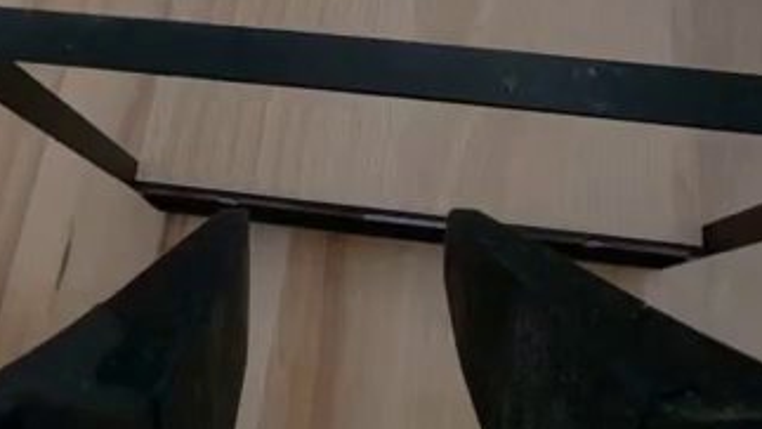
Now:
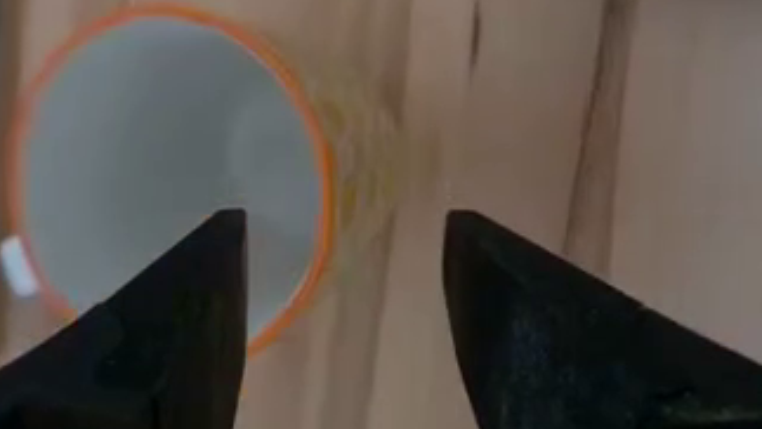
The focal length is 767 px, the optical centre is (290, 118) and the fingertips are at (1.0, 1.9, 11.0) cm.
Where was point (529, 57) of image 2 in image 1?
[99, 281]
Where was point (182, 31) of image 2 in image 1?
out of view
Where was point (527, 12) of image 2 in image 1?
[104, 249]
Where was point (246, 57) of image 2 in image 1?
out of view
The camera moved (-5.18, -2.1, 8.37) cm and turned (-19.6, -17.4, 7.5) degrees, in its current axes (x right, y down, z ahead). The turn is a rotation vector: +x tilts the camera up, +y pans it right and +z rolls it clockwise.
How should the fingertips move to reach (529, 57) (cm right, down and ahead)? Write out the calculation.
Match in image 1: (99, 281)
Lens distortion: small
Without the rotation = (99, 281) rotated by (19.6, 17.4, -7.5) degrees = (343, 21)
Shift in x = 343 - 529 = -186 px
Pixels from centre = 343 - 290 = 53 px
Depth = (focal length * move right - pixels from centre * move ahead) / shift = (767 * (-5.18) - 53 * 8.37) / (-186) = (-3973.06 - 443.61) / (-186) = -4416.67 / (-186) = 23.7 cm
Right of the camera = (x - centre x) * depth / focal length = (529 - 290) * 23.7 / 767 = 7.4 cm
Down from the camera = (y - centre y) * depth / focal length = (57 - 118) * 23.7 / 767 = -1.9 cm
From the fingertips = (right, down, depth) - fingertips = (7.4, -1.9, 23.7) - (1.0, 1.9, 11.0) = (6.4, -3.8, 12.7) cm
Would closing now pinch that exact spot? no
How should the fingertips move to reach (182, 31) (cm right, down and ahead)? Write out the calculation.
Match in image 1: out of view, so can't triangulate
Depth by eye: about 17.1 cm
Right of the camera = (x - centre x) * depth / focal length = (182 - 290) * 17.1 / 767 = -2.4 cm
Down from the camera = (y - centre y) * depth / focal length = (31 - 118) * 17.1 / 767 = -1.9 cm
From the fingertips = (right, down, depth) - fingertips = (-2.4, -1.9, 17.1) - (1.0, 1.9, 11.0) = (-3.4, -3.8, 6.1) cm
Would closing now pinch that exact spot? no
